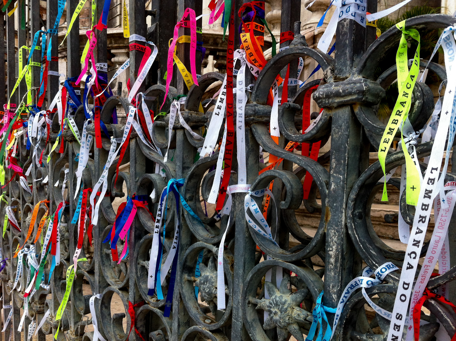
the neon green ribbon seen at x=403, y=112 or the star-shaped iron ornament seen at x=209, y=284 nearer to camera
The neon green ribbon
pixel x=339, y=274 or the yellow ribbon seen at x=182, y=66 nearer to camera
Pixel x=339, y=274
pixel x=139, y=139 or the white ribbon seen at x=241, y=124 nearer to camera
The white ribbon seen at x=241, y=124
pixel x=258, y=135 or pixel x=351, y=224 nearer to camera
Pixel x=351, y=224
